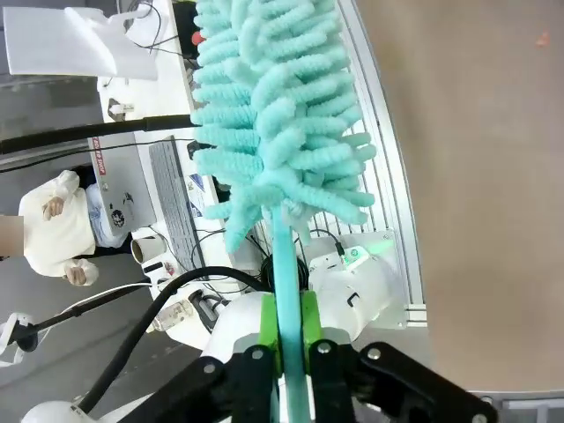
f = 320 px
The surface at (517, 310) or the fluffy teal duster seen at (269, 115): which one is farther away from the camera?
surface at (517, 310)
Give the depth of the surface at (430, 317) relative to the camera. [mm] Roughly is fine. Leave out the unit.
500
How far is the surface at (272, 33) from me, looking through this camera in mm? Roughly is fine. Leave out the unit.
109
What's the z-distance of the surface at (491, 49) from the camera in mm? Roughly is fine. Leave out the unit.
324
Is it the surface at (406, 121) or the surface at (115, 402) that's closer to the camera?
surface at (406, 121)
